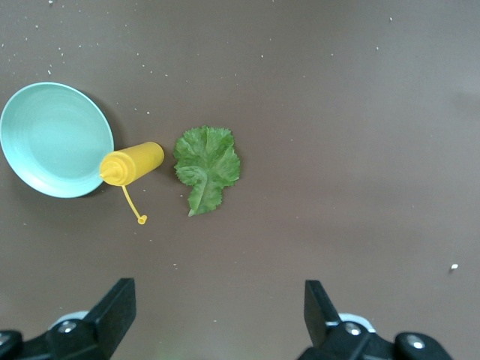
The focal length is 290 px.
Question: If the gripper had to move its fingertip point to the green lettuce leaf, what x, y, z displacement in m along the camera axes (x right, y down, z forward) would that be?
Answer: (-0.052, -0.085, 0.350)

Question: Work out the vector from the gripper's fingertips to the yellow mustard bottle, giving x, y, z in m along the camera axes x right, y down, z forward.
Answer: (-0.134, -0.083, 0.229)

